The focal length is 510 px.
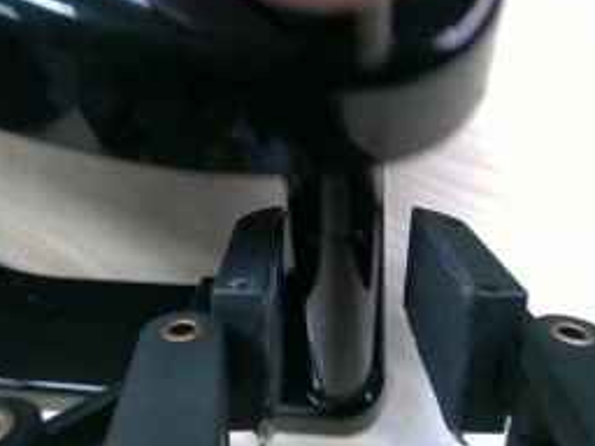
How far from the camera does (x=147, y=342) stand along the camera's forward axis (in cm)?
6.8

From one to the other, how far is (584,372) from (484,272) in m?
0.020

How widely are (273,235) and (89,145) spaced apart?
36mm

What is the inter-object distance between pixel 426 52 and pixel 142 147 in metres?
0.037

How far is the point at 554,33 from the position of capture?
276 millimetres

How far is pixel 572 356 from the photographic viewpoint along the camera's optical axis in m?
0.065

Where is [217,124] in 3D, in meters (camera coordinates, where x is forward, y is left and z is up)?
(0.070, 0.011, 0.014)

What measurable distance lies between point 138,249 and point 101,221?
2.4 centimetres

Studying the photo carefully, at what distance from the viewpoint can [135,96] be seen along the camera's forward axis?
70 millimetres

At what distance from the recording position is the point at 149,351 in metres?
0.066

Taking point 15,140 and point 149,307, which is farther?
point 15,140

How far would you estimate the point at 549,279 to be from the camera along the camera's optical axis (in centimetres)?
16.8

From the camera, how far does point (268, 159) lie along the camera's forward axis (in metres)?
0.065

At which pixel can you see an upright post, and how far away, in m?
(338,282), 0.088 m

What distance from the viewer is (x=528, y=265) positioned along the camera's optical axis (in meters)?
0.172

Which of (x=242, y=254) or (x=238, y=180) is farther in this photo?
(x=238, y=180)

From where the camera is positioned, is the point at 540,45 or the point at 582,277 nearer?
the point at 582,277

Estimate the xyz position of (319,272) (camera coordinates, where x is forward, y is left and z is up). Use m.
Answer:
(0.087, -0.004, -0.009)
